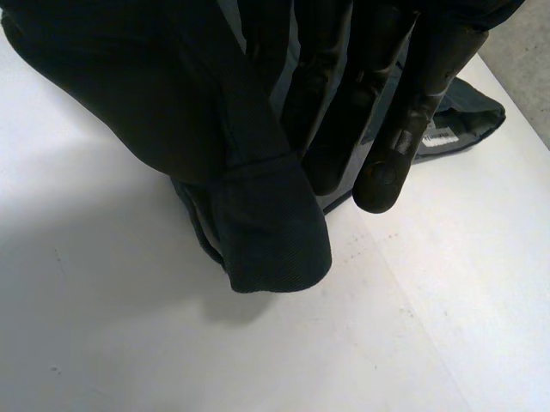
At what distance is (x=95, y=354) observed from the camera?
0.402ft

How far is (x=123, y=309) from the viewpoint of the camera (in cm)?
13.3

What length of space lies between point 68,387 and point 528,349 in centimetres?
28.9

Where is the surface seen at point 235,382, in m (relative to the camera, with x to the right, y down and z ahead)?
(-0.015, 0.074, 0.138)

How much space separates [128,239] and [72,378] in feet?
0.178

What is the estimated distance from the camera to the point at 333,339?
0.169 meters

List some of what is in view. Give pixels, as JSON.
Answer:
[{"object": "shorts", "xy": [265, 239]}]

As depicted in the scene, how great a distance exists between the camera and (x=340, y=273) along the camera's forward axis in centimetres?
19.0

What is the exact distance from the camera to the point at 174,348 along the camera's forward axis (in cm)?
13.4

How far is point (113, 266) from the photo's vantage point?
5.43 inches

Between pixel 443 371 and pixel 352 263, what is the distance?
8.2 cm

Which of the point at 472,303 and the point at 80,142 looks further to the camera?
the point at 472,303

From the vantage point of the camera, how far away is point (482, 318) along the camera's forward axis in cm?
23.3

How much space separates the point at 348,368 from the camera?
165 millimetres

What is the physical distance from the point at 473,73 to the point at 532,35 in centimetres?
11.8

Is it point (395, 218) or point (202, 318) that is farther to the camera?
point (395, 218)

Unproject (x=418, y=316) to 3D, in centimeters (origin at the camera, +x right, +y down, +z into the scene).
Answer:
(8.9, 6.9, 20.4)

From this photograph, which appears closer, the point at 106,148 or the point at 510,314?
the point at 106,148
